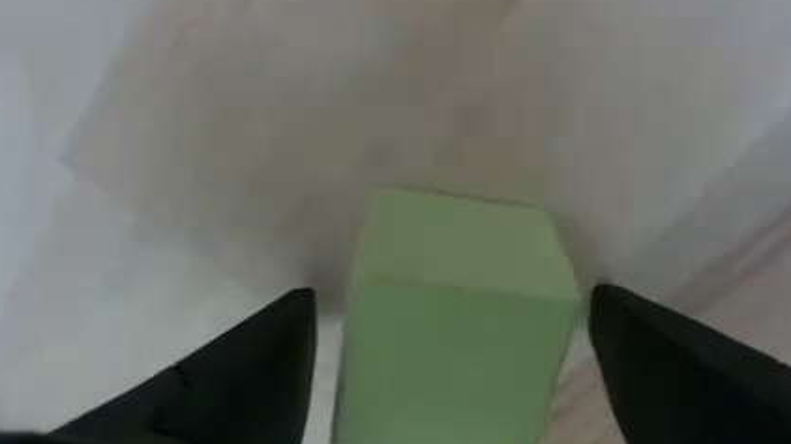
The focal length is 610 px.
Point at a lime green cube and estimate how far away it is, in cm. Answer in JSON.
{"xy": [454, 334], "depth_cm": 8.6}
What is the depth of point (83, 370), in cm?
13.1
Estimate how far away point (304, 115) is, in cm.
10.6
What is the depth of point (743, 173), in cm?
10.6
